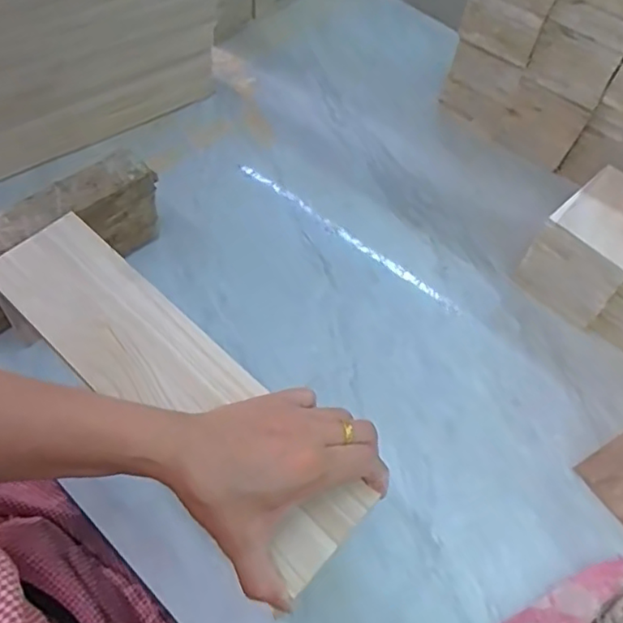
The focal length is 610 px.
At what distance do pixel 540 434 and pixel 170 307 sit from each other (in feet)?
1.185

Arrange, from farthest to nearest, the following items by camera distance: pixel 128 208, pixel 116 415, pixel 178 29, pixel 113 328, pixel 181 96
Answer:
pixel 181 96 → pixel 178 29 → pixel 128 208 → pixel 113 328 → pixel 116 415

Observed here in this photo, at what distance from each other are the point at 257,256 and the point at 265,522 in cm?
32.9

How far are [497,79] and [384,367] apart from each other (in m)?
0.388

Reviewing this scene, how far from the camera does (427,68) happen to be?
839mm

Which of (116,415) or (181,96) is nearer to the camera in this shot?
(116,415)

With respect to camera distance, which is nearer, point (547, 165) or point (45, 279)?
point (45, 279)

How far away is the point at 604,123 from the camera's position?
0.689 m

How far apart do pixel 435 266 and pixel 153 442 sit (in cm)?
39.9

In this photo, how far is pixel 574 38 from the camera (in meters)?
0.646

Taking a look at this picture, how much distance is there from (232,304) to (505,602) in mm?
353

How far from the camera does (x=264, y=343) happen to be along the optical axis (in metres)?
0.593

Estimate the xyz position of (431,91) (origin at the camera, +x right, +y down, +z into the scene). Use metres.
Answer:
(0.163, -0.300, 0.831)

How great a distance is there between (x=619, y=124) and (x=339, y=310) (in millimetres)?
376

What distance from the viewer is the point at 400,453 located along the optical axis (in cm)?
55.2

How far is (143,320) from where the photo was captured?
1.528 ft

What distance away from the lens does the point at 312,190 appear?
0.733 m

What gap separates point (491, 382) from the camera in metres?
0.605

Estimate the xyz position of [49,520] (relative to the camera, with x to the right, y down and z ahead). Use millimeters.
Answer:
(-240, 190, 548)

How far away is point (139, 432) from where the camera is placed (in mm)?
355

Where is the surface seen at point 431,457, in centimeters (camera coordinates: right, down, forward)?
(10.8, 13.2, 56.0)

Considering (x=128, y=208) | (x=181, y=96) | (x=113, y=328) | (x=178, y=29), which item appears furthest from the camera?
(x=181, y=96)
